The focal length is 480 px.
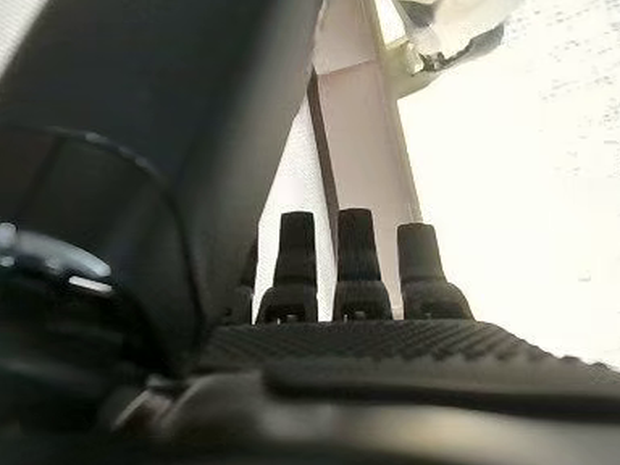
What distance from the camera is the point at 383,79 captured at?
433 mm

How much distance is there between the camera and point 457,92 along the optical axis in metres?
0.617

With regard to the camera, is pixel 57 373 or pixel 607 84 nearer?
pixel 57 373

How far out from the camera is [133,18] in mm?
60

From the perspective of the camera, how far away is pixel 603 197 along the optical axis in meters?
0.602

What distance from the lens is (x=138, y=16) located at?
0.060m

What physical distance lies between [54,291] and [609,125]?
660 millimetres

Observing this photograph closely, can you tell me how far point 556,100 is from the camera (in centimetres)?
58.9

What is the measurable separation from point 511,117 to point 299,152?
328mm

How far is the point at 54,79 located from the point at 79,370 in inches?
1.33

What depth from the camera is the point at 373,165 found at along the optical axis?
437 millimetres

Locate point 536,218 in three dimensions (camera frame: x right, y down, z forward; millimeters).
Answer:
(284, -19, 628)

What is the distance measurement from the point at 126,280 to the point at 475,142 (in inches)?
24.76

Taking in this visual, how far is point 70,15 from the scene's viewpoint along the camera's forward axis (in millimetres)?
60

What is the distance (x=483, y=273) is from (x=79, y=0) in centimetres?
66.4

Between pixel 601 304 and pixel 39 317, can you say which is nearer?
pixel 39 317

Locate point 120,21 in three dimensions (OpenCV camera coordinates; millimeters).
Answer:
(-24, -27, 60)

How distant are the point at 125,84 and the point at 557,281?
2.224 feet

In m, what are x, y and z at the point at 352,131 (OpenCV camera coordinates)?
(0.038, -0.090, 0.428)

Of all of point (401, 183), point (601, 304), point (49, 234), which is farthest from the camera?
point (601, 304)

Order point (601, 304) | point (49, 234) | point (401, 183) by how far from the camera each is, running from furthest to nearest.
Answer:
point (601, 304) > point (401, 183) > point (49, 234)

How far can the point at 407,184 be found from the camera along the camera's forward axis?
1.490ft
